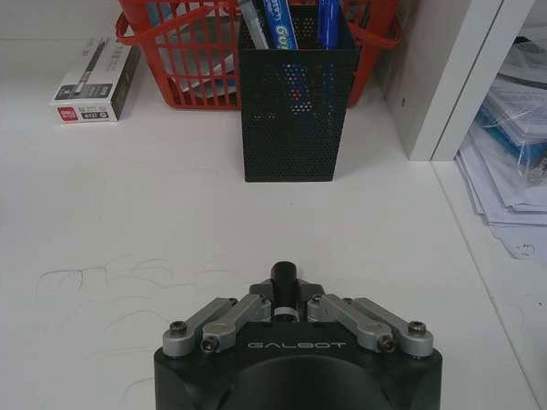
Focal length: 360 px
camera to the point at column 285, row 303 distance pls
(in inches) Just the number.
7.7
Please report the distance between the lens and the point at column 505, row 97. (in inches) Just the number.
11.7
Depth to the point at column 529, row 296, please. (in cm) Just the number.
22.3
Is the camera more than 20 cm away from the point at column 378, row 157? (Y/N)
Y
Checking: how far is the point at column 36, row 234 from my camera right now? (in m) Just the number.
0.253
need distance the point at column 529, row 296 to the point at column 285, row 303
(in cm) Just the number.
15.7
